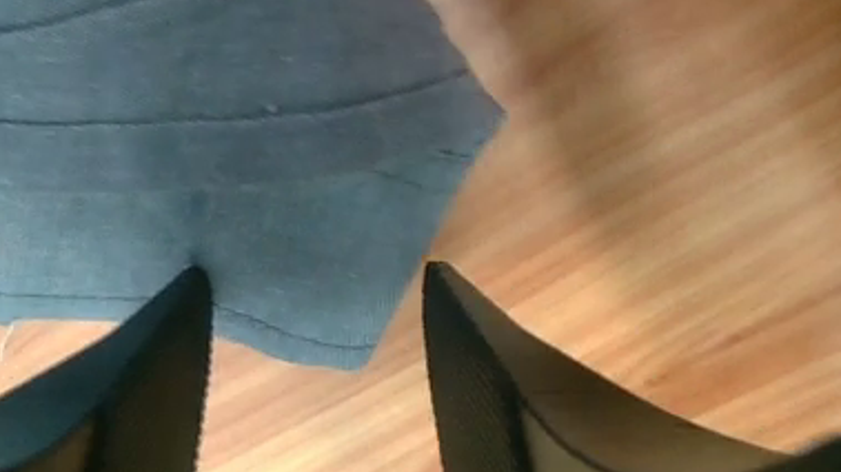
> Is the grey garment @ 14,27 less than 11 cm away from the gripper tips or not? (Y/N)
Y
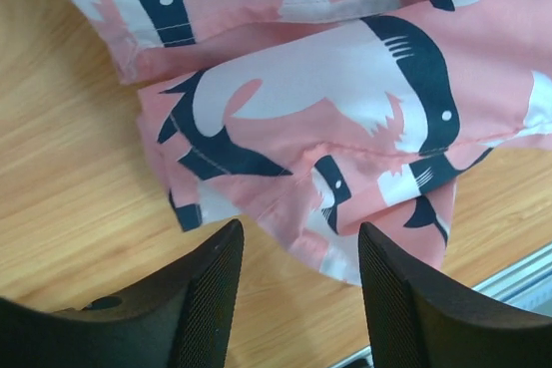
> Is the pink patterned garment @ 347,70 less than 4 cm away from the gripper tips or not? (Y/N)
N
